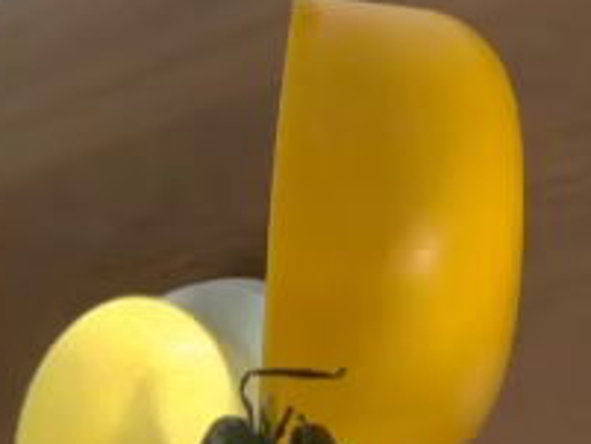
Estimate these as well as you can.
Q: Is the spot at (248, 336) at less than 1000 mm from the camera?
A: yes
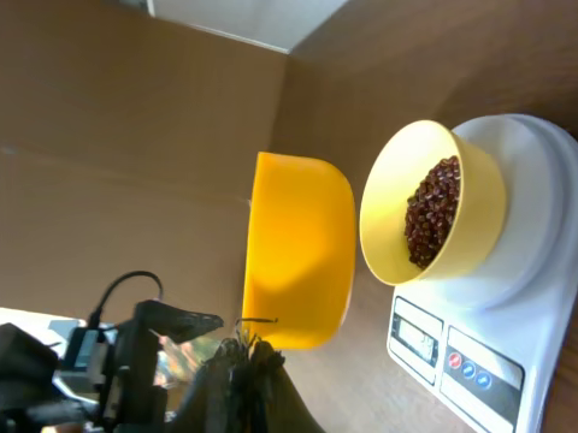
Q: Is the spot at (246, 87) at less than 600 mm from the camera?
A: no
